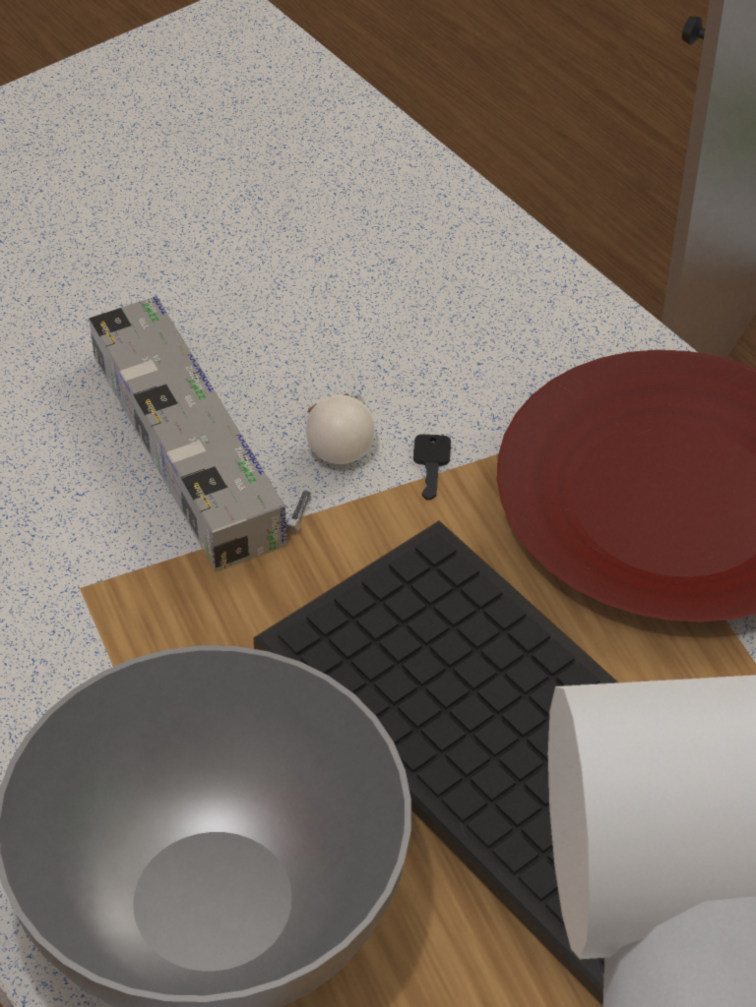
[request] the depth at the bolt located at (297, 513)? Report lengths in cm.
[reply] 115.8 centimeters
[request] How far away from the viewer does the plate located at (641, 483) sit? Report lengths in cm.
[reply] 117.7 centimeters
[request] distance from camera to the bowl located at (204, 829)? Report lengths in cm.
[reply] 102.3 centimeters
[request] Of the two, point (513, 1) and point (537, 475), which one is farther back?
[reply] point (513, 1)
